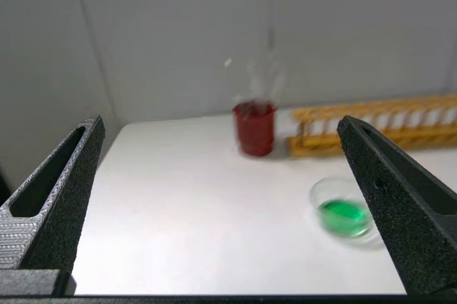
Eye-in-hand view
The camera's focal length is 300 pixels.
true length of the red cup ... 0.106 metres
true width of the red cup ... 0.069 metres
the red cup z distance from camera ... 0.599 metres
